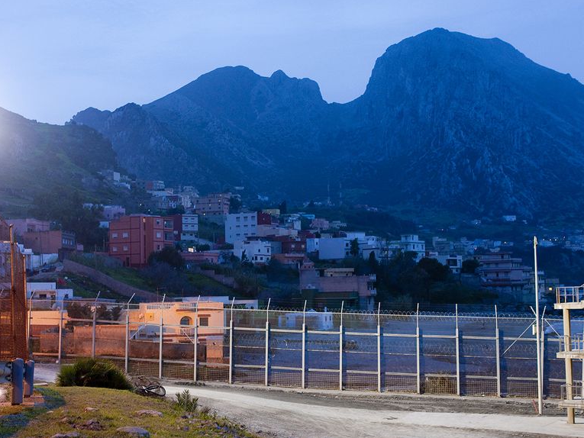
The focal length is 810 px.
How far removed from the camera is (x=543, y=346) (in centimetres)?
2641

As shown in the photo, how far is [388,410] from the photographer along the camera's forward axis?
25.5m

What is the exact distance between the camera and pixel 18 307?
55.6 ft

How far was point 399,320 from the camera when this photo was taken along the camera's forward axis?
3469cm

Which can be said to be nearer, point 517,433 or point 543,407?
point 517,433

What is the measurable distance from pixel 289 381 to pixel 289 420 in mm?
10180

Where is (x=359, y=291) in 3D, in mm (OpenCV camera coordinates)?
(6535, 7047, 79439)

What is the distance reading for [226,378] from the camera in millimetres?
33344

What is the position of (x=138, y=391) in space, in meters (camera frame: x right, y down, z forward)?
(-3.94, 4.42, 20.69)

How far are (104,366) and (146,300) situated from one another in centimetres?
4818

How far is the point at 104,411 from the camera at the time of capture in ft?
40.9

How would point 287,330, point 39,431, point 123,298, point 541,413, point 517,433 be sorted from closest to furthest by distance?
point 39,431
point 517,433
point 541,413
point 287,330
point 123,298

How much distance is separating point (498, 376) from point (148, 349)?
15.8 m

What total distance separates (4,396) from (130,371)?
20.6 metres

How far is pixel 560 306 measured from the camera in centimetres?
2221

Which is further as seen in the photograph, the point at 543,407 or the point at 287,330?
the point at 287,330

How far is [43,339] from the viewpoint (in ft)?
124

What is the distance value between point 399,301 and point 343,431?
194ft

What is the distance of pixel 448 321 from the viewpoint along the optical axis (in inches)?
1492

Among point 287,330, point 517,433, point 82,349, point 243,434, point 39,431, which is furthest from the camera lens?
point 82,349

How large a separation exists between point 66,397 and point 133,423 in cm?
427

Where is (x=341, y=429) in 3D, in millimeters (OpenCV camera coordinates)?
(1300, 5547, 21349)

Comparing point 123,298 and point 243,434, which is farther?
point 123,298
